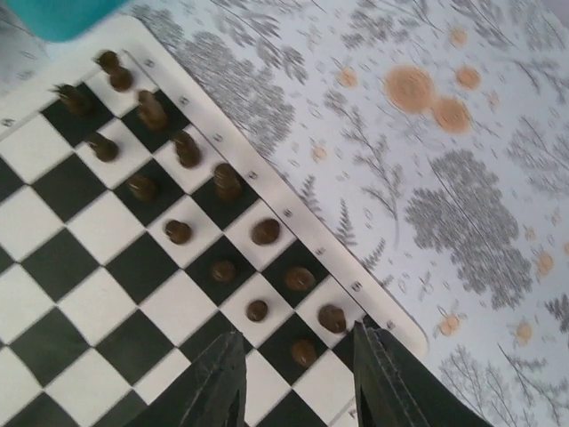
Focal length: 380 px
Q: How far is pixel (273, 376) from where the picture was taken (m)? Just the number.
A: 0.26
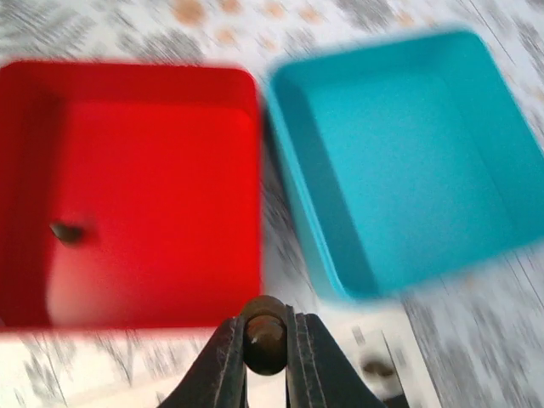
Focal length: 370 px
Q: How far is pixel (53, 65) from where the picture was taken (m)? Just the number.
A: 0.25
